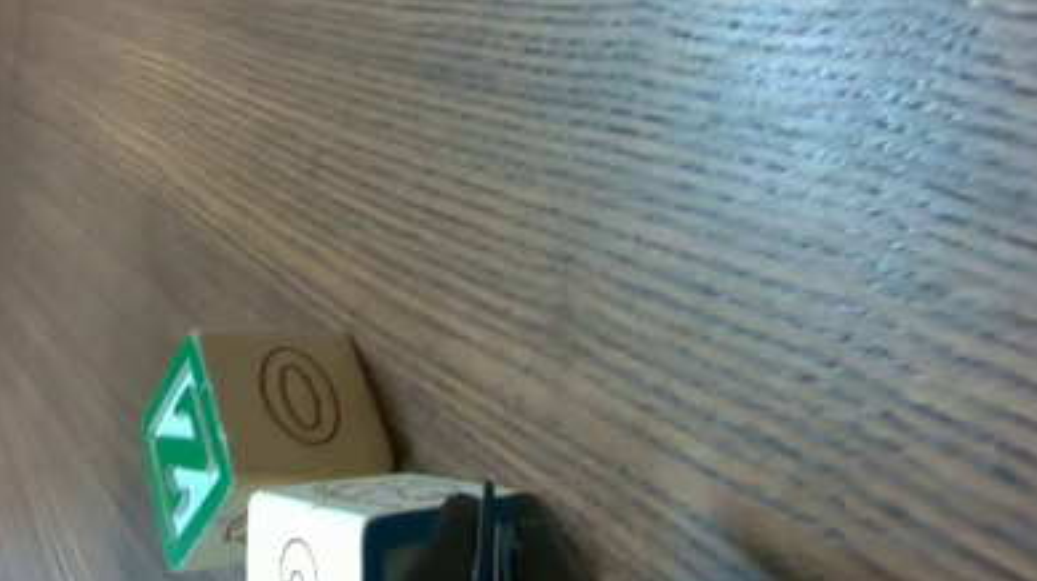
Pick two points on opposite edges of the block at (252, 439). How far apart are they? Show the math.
Real span ≈ 4.1 cm
Edges: (145, 467), (376, 409)
Apparent span = sqrt((376 - 145)^2 + (467 - 409)^2) = 238 px
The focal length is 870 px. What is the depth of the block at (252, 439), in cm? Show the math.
Depth = focal length * real span / apparent span = 870 * 4.1 / 238 = 15.0 cm
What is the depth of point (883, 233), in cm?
8.8
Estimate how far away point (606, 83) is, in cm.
11.8
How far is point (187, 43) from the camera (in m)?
0.233
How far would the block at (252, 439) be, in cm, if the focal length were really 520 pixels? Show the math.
Depth = focal length * real span / apparent span = 520 * 4.1 / 238 = 9.0 cm
